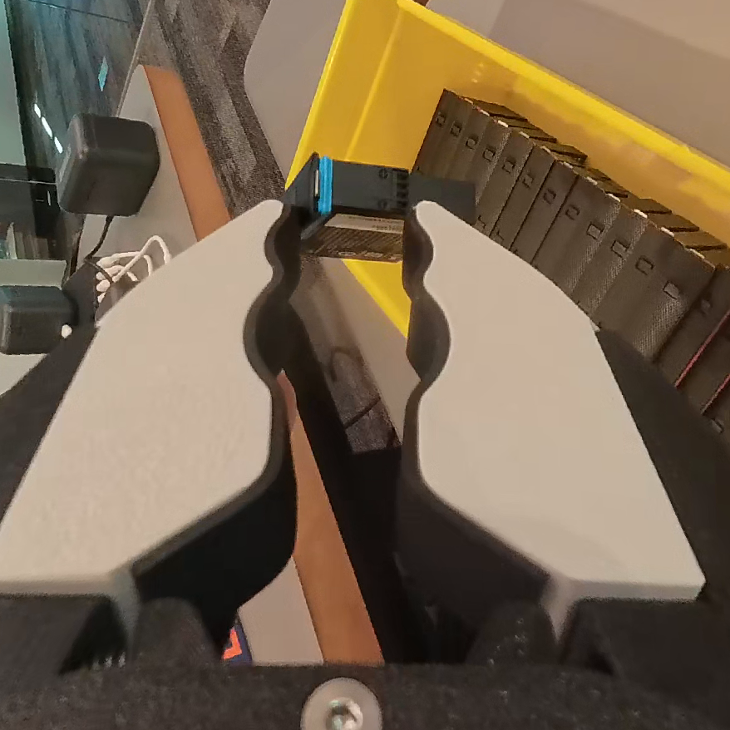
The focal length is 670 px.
Figure out the depth difference between the point at 277,225 and the closer point at 628,585
Say it as you would aloud.
forty-eight millimetres
For this image, determine the depth of the point at 160,140. Say it as you would aloud.
four hundred eighty-nine millimetres
Is the point at 587,633 more in the foreground than the point at 632,260?
yep
